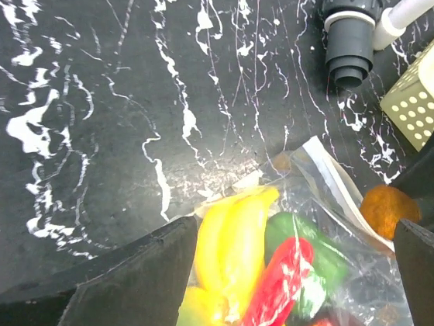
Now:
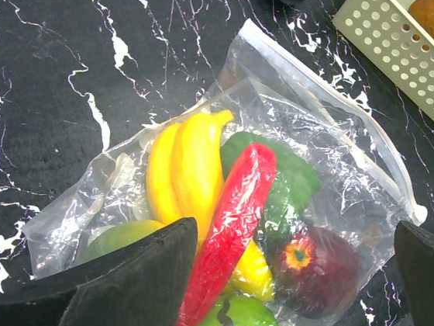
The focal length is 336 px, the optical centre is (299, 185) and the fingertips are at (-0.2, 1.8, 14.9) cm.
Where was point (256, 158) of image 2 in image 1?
[295, 252]
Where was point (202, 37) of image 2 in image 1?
[260, 113]
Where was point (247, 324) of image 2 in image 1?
out of view
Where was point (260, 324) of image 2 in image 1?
out of view
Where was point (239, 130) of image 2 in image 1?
[283, 209]
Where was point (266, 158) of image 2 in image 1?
[305, 254]
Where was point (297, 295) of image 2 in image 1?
out of view
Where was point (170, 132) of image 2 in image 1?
[223, 208]
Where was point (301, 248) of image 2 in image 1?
out of view
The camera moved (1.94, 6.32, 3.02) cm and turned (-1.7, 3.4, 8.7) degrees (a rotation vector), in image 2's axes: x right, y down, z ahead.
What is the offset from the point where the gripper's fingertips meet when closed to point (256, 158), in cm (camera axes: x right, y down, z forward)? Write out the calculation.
In image 1: (295, 252)
Lens distortion: small
Without the rotation = (295, 252) rotated by (1.7, -3.4, -8.7) degrees = (285, 243)
Parallax in y = 243 - 158 = 85 px
Pixels from centre = 243 - 185 = 58 px
Depth = (focal length * move down - pixels from centre * move ahead) / parallax = (336 * 6.32 - 58 * 3.02) / 85 = (2123.52 - 175.16) / 85 = 1948.36 / 85 = 22.9 cm
Right of the camera = (x - centre x) * depth / focal length = (256 - 299) * 22.9 / 336 = -2.9 cm
Down from the camera = (y - centre y) * depth / focal length = (158 - 185) * 22.9 / 336 = -1.8 cm
Offset = (right, down, depth) - fingertips = (-2.9, -1.8, 22.9) - (-0.2, 1.8, 14.9) = (-2.7, -3.6, 8.0) cm
Between the fingers? no
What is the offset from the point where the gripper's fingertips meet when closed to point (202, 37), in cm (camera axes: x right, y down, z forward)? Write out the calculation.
In image 1: (260, 113)
Lens distortion: small
Without the rotation = (260, 113) rotated by (1.7, -3.4, -8.7) degrees = (228, 110)
Parallax in y = 110 - 37 = 73 px
Pixels from centre = 110 - 185 = -75 px
Depth = (focal length * move down - pixels from centre * move ahead) / parallax = (336 * 6.32 - (-75) * 3.02) / 73 = (2123.52 - (-226.5)) / 73 = 2350.02 / 73 = 32.2 cm
Right of the camera = (x - centre x) * depth / focal length = (202 - 299) * 32.2 / 336 = -9.3 cm
Down from the camera = (y - centre y) * depth / focal length = (37 - 185) * 32.2 / 336 = -14.2 cm
Offset = (right, down, depth) - fingertips = (-9.3, -14.2, 32.2) - (-0.2, 1.8, 14.9) = (-9.1, -16.0, 17.3) cm
Between the fingers? no
